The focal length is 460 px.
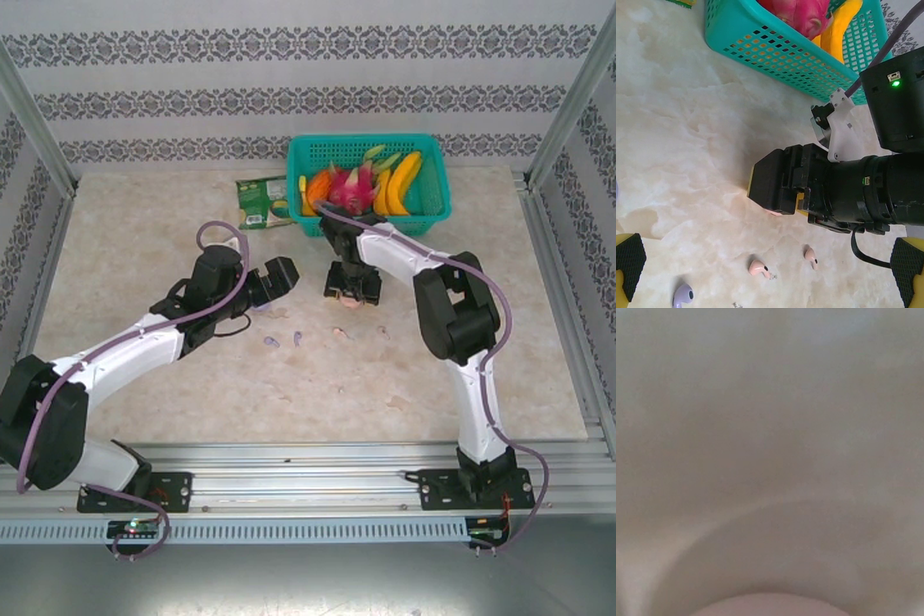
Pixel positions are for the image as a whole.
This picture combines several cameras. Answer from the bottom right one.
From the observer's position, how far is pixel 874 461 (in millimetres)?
77

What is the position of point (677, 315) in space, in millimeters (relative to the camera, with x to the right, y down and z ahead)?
(-14, -22, 72)

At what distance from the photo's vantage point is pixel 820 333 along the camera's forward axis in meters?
0.072

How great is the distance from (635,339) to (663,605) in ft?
0.157

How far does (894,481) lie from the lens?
0.257 ft

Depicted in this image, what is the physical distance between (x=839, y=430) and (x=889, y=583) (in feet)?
0.100

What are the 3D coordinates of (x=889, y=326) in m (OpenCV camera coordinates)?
(0.018, -0.020, 0.072)

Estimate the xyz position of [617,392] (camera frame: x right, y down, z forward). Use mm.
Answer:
(-24, -11, 75)

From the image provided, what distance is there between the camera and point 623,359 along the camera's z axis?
7.4 cm

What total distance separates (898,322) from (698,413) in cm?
3.4

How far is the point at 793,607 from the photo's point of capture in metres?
0.082

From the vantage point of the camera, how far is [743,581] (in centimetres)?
8.4

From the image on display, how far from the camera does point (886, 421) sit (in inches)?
2.98

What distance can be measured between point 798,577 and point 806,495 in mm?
16

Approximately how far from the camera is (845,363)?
2.89 inches

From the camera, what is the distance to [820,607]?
8.2 centimetres
